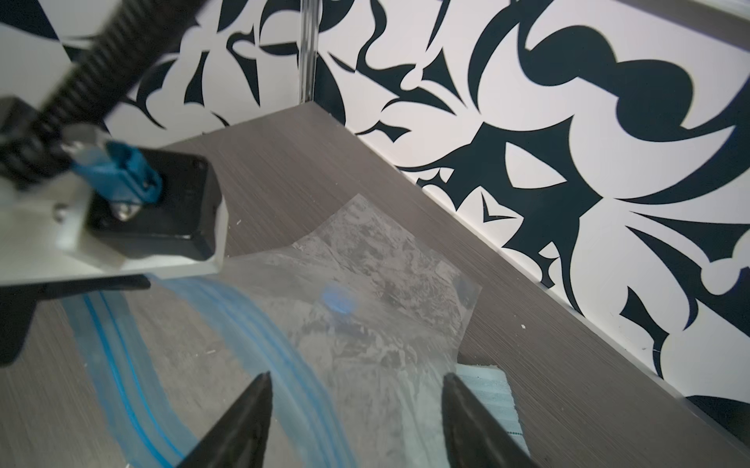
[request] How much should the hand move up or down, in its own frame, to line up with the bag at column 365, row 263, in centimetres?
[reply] down by 16.0 centimetres
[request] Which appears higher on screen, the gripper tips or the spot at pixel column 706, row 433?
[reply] the gripper tips
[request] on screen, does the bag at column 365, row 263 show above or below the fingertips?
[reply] above
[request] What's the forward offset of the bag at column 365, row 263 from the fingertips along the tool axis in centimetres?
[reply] ~33.3 centimetres
